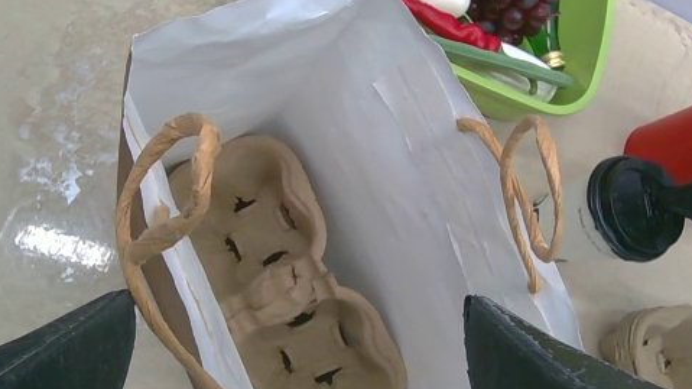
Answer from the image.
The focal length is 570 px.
The approach depth from the fingertips to the black lid located at (626, 184) is about 9.1 in.
